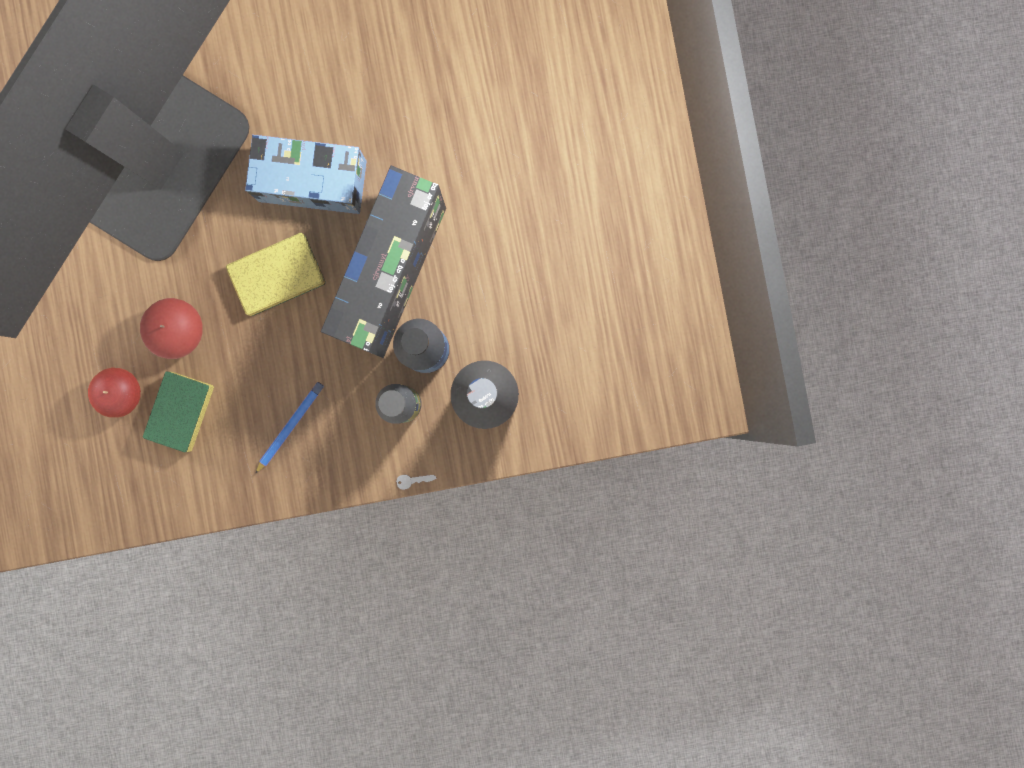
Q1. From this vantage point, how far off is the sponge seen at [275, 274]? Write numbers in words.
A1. five feet

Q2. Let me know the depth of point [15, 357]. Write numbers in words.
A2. five feet

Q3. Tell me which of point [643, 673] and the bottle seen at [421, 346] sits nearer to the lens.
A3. the bottle seen at [421, 346]

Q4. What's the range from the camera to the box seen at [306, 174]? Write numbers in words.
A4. five feet

